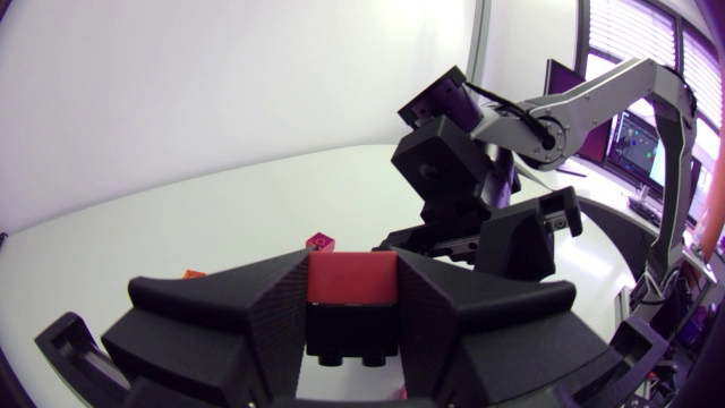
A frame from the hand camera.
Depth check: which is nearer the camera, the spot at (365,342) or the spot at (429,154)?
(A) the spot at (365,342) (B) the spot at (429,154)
(A)
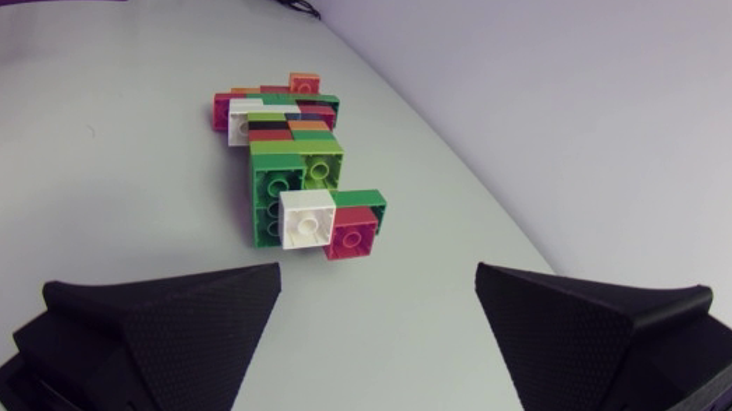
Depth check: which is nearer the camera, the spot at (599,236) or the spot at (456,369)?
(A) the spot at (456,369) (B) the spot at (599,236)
(A)
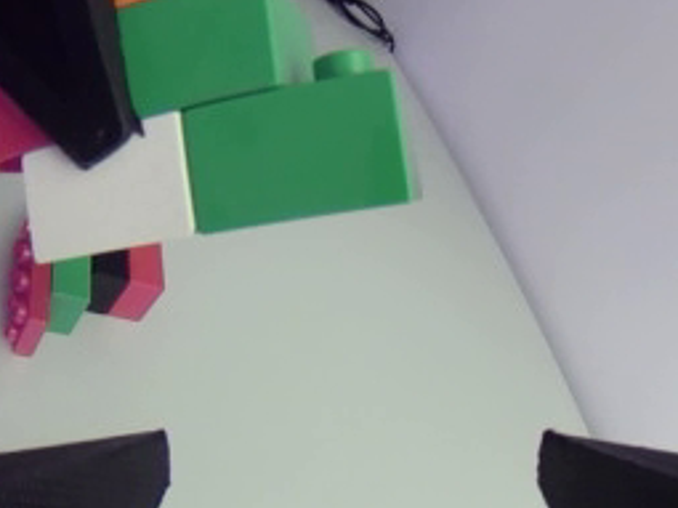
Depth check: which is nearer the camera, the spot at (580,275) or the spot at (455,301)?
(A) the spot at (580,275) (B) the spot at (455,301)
(B)
